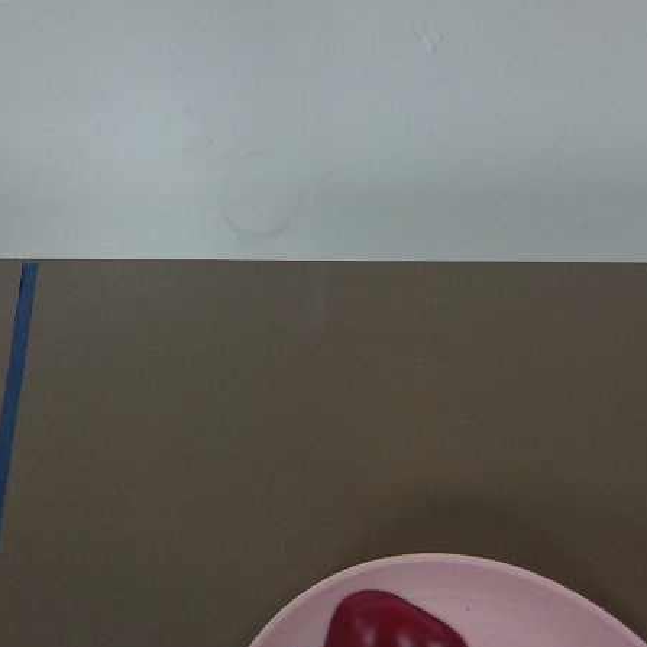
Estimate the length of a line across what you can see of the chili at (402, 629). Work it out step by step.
Real size ≈ 4.8 cm
Opposite edges: (329, 629), (450, 629)
Size in pixels = 450 − 329 = 121 px
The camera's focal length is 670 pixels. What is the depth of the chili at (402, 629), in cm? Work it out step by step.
Depth = focal length × real size ÷ size in pixels = 670 × 4.8 ÷ 121 = 26.6 cm
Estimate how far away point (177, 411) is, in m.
0.334
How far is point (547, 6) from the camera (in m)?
0.413
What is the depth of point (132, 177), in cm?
48.2
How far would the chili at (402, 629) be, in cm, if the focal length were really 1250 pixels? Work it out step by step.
Depth = focal length × real size ÷ size in pixels = 1250 × 4.8 ÷ 121 = 49.6 cm
